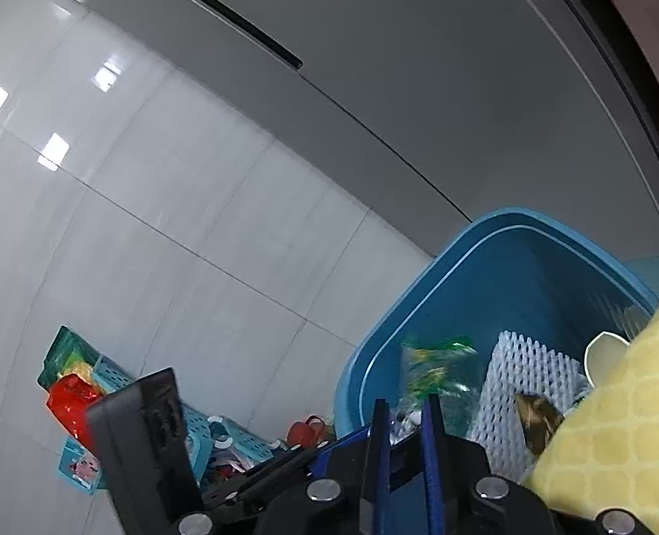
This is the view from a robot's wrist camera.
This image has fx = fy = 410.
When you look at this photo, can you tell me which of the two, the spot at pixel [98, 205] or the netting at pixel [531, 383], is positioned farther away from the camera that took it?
the spot at pixel [98, 205]
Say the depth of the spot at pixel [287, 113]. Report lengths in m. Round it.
0.99 metres
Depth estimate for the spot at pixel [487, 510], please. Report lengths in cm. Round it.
6 centimetres
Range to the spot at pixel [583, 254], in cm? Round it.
19 centimetres
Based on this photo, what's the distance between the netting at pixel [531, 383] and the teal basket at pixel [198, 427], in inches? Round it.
38 inches
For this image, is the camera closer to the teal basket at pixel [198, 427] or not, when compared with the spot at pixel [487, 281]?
no
